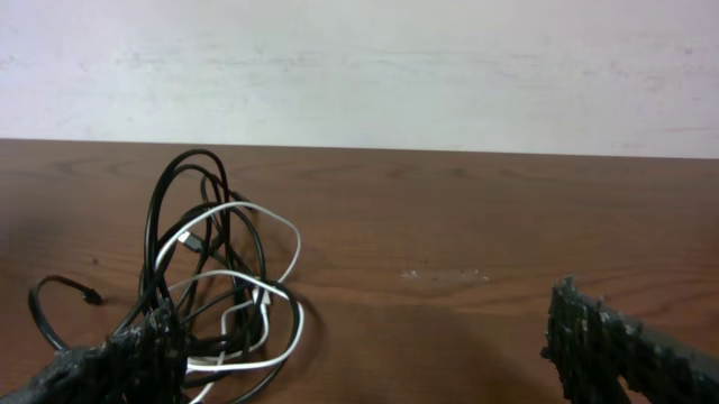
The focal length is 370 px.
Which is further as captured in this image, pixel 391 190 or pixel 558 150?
pixel 558 150

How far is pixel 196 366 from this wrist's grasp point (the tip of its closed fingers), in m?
0.22

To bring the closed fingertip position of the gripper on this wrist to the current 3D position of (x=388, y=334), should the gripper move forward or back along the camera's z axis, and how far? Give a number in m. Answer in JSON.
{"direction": "forward", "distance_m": 0.198}

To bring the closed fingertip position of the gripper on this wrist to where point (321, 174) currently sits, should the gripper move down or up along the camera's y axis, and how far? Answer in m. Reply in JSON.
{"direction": "up", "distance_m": 0.072}

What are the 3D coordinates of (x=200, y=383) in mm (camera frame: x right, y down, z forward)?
(-108, 127, 251)

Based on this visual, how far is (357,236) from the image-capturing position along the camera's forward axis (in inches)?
16.01

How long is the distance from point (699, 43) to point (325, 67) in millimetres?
522

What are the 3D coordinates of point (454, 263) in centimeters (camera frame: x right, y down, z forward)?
(9.9, 6.3, 36.5)

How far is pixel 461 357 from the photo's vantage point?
27.4cm

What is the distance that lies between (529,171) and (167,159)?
56.4 cm

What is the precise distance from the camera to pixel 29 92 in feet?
2.07

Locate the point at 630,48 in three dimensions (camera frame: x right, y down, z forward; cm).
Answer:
(38.7, -21.3, 50.8)

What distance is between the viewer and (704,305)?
1.025 ft

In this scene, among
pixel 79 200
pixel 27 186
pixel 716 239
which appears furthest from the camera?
pixel 27 186

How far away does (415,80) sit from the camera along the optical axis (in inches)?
22.07

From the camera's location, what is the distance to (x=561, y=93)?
0.55 meters

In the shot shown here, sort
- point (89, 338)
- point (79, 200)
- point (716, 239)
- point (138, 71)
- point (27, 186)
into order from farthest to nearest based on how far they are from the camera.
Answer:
point (138, 71) > point (27, 186) > point (79, 200) > point (716, 239) > point (89, 338)

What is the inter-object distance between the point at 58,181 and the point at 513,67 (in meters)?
0.69

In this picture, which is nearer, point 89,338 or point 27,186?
point 89,338

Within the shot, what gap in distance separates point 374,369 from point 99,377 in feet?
0.75

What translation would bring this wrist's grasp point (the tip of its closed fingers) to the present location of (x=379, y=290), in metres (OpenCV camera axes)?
(0.021, 0.048, 0.240)

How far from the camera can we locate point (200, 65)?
57.9cm

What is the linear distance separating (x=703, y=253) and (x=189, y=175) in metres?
0.63

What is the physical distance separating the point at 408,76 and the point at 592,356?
536mm

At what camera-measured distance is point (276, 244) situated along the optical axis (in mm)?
397

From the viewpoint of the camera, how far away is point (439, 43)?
53.2cm

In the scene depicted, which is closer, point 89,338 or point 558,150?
point 89,338
